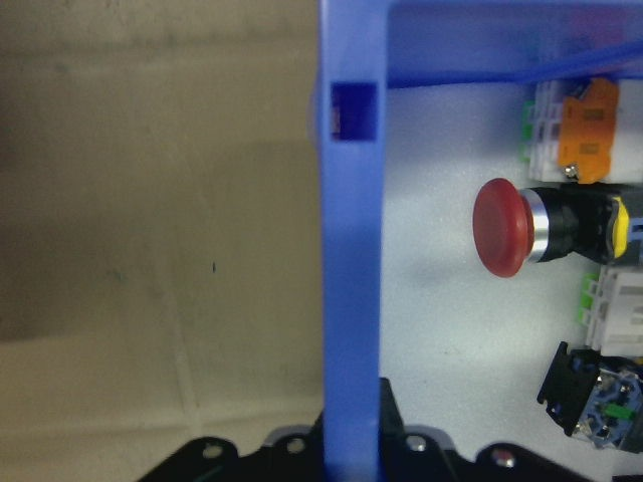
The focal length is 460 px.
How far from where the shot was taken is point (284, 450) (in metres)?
0.113

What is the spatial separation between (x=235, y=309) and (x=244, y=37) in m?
0.165

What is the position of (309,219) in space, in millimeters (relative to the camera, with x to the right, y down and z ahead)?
(-10, -13, 288)

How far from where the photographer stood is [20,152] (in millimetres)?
264

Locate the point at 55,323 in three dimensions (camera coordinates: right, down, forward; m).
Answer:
(-0.174, 0.054, 0.298)

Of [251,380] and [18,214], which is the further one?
[251,380]

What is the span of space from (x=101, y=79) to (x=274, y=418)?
0.245 meters

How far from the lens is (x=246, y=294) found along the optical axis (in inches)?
11.85

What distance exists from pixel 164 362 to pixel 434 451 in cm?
24.4

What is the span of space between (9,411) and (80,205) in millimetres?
161

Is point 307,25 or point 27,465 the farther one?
point 27,465

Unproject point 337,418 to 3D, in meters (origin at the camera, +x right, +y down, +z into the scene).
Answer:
(0.002, 0.038, 0.100)

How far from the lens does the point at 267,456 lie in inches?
4.40

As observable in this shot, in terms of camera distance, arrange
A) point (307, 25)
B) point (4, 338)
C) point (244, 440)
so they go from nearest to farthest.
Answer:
point (307, 25), point (4, 338), point (244, 440)

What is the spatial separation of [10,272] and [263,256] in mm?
156

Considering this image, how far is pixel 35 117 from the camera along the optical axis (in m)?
0.258

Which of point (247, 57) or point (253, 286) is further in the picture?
point (253, 286)

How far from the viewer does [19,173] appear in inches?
10.52

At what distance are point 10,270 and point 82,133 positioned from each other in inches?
3.95

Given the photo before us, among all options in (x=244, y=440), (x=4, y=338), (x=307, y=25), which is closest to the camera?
(x=307, y=25)

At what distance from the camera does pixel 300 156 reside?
0.275 m

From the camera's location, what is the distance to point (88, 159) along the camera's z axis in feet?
0.877

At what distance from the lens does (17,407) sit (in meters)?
0.316
